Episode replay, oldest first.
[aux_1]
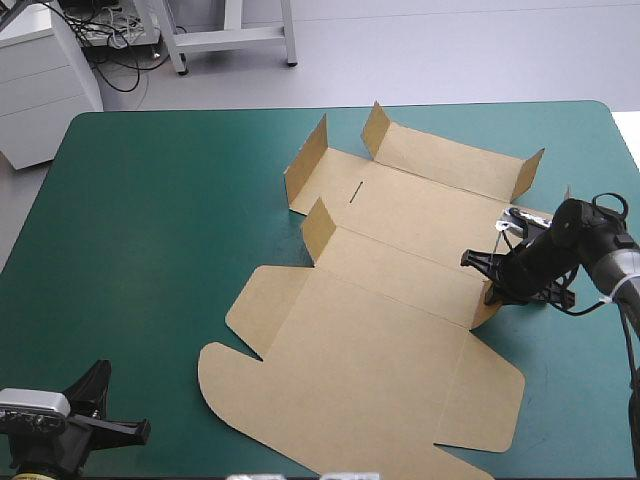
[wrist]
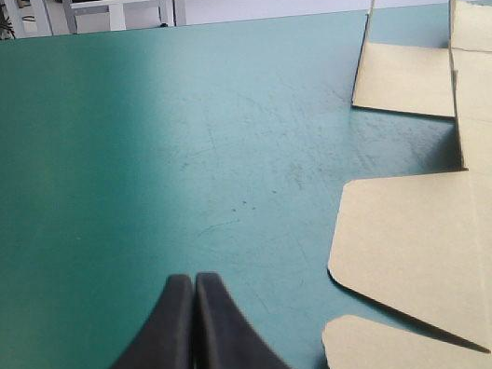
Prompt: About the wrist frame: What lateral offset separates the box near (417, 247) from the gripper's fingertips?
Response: right 171 millimetres

